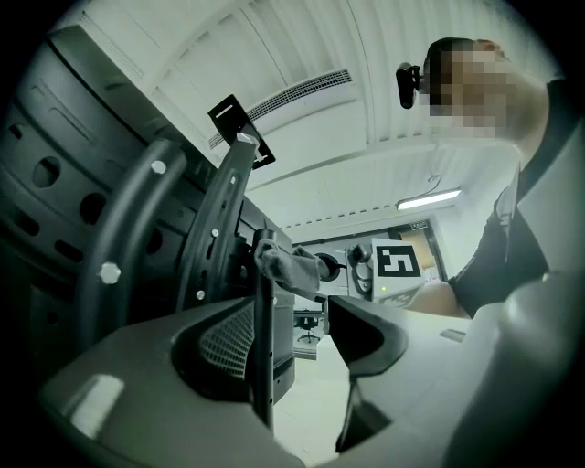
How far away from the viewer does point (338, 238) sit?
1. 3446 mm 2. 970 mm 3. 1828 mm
1
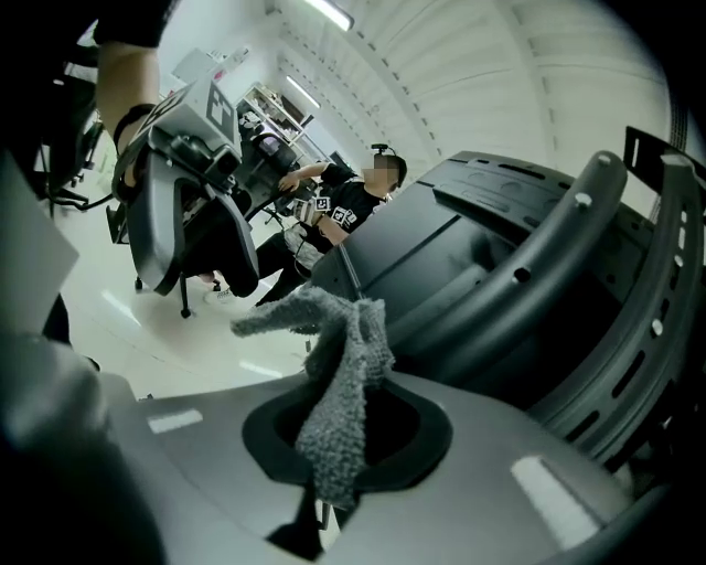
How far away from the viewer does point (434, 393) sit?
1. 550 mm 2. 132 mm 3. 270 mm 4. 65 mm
4
